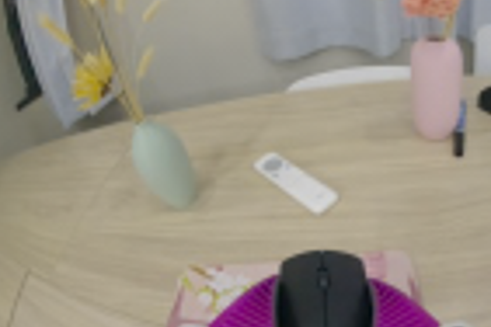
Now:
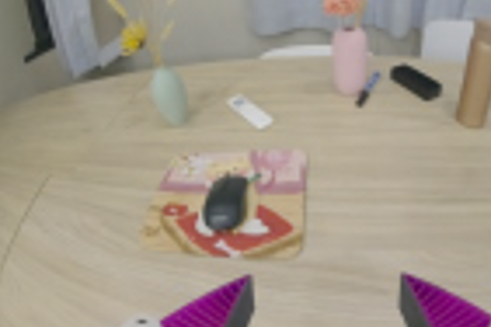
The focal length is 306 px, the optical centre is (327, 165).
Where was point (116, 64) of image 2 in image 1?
[106, 110]
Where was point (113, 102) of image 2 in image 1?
[98, 166]
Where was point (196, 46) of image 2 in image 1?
[202, 82]
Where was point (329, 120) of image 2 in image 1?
[423, 184]
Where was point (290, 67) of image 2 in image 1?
[336, 102]
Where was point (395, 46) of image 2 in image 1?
hidden
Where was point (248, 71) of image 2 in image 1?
[276, 111]
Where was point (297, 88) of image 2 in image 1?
[356, 134]
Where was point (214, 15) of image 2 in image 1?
[219, 43]
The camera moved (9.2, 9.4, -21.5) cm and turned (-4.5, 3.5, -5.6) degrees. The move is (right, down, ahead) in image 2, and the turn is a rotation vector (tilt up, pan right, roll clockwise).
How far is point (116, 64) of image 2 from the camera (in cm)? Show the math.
In image 1: (106, 110)
Lens distortion: too large to triangulate
Depth ≈ 123.7 cm
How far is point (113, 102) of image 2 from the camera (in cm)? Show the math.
In image 1: (98, 166)
Lens distortion: too large to triangulate
Depth ≈ 71.6 cm
